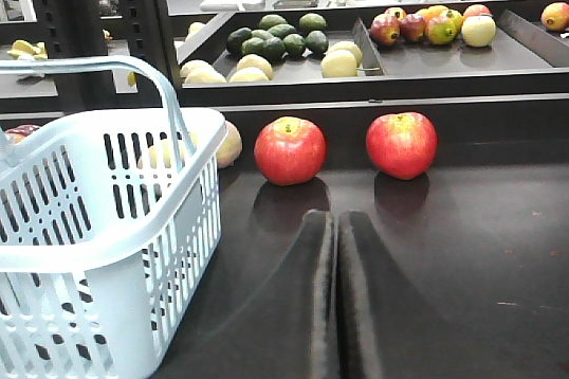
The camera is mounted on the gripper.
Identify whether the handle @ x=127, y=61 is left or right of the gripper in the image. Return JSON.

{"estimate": "left"}

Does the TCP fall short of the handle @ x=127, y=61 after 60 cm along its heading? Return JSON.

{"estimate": false}

